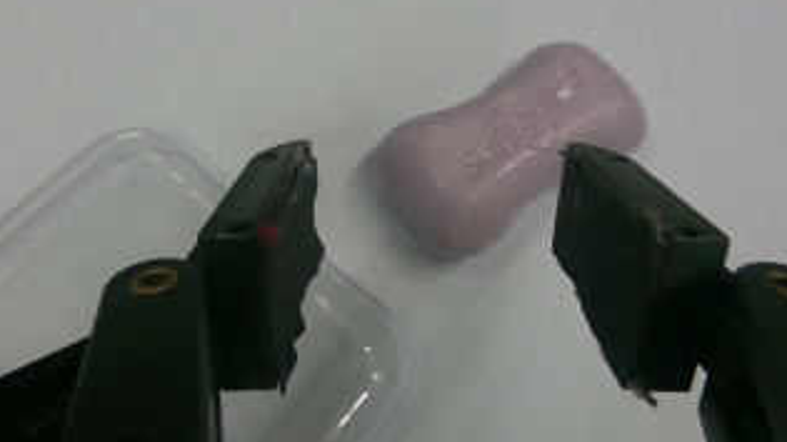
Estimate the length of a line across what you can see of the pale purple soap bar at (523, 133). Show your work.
Real span ≈ 8.9 cm
Edges: (399, 215), (616, 73)
Span in the image = sqrt((616 - 399)^2 + (215 - 73)^2) = 259 px
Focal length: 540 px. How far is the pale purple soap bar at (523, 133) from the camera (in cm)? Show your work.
Depth = focal length * real span / span in the image = 540 * 8.9 / 259 = 18.6 cm
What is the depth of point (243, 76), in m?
0.216
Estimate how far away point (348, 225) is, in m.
0.189
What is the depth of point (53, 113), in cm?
20.8
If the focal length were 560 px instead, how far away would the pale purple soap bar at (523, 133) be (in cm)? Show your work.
Depth = focal length * real span / span in the image = 560 * 8.9 / 259 = 19.2 cm
